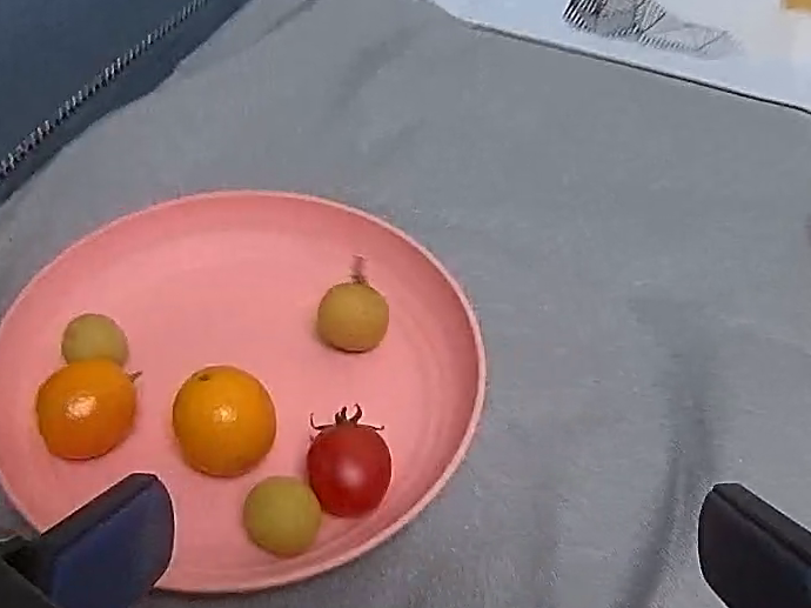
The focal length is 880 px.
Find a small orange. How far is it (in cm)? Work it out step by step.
Pixel: (220, 409)
Opposite edges: (224, 366), (224, 476)
Apparent size = 476 - 366 = 110 px
True size ≈ 4.0 cm
Depth = focal length · true size / apparent size = 880 · 4.0 / 110 = 32.0 cm
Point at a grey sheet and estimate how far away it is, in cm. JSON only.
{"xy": [624, 224], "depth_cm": 44.1}
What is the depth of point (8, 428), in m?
0.310
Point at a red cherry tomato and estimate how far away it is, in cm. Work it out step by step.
Pixel: (350, 462)
Opposite edges: (328, 424), (371, 511)
Apparent size = √((371 - 328)² + (511 - 424)²) = 97 px
True size ≈ 3.5 cm
Depth = focal length · true size / apparent size = 880 · 3.5 / 97 = 31.8 cm
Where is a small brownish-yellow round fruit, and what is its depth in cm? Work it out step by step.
Pixel: (350, 319)
Opposite edges: (329, 289), (383, 338)
Apparent size = √((383 - 329)² + (338 - 289)²) = 73 px
True size ≈ 3.0 cm
Depth = focal length · true size / apparent size = 880 · 3.0 / 73 = 36.2 cm
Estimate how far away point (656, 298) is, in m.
0.403
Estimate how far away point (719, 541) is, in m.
0.123
